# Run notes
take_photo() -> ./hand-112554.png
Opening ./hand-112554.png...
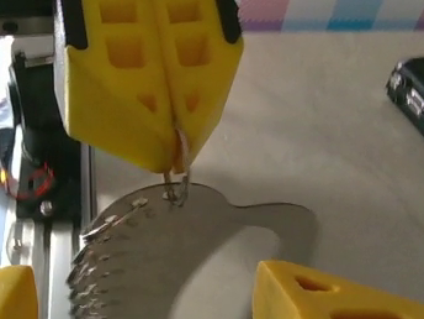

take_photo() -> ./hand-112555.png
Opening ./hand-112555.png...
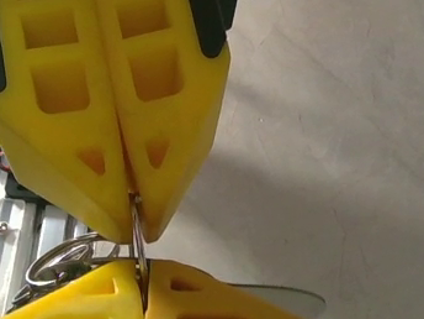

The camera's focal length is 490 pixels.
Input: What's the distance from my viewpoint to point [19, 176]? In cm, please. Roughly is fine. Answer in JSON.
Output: {"result_cm": 10}
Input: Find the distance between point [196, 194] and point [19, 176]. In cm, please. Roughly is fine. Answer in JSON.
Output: {"result_cm": 38}
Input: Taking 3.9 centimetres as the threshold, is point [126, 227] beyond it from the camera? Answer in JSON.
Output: {"result": true}
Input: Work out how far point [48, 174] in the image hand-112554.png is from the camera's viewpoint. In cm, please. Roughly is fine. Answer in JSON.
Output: {"result_cm": 53}
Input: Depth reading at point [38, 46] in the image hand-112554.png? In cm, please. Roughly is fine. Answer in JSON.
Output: {"result_cm": 19}
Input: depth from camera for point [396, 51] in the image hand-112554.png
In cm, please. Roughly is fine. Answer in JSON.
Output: {"result_cm": 83}
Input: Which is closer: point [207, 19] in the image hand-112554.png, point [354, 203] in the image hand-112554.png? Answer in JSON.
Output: {"result": "point [207, 19] in the image hand-112554.png"}
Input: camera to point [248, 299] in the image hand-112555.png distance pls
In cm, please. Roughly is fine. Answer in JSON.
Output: {"result_cm": 8}
